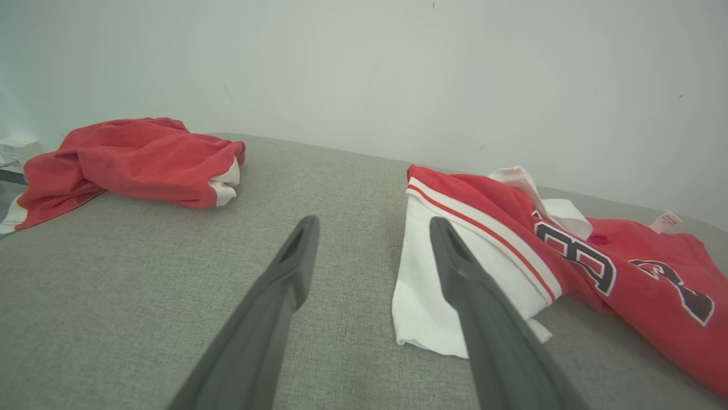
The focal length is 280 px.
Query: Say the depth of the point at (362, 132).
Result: 24.9 inches
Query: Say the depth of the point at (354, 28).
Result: 21.0 inches
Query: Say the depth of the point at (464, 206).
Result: 8.8 inches
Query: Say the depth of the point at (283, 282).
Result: 3.0 inches
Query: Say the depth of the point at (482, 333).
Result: 2.6 inches
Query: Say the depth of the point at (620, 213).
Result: 16.8 inches
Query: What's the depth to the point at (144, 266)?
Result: 8.6 inches
